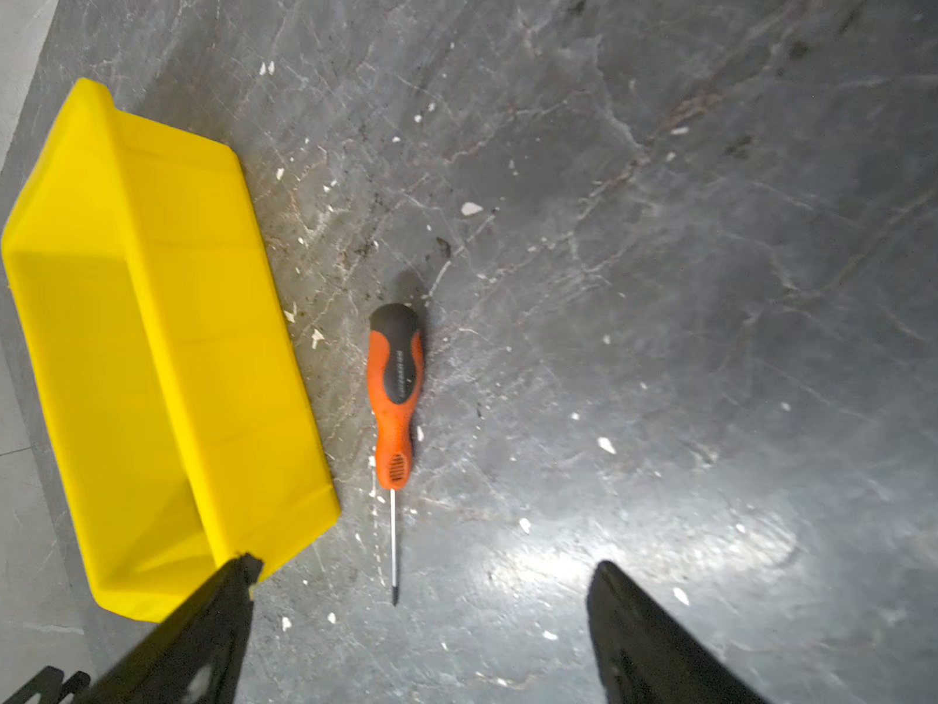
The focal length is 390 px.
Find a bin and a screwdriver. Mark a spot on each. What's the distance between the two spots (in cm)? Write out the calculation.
Bin: pixel (184, 438), depth ≈ 17.0 cm
Screwdriver: pixel (396, 328), depth ≈ 17.2 cm
Gap in the image plane ≈ 10.1 cm
Depth gap = 17.2 - 17.0 = 0.2 cm
Distance = sqrt(gap in the image plane^2 + depth gap^2) = sqrt(10.1^2 + 0.2^2) = 10.1 cm
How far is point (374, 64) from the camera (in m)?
0.184
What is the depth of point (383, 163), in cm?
18.9
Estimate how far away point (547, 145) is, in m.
0.149
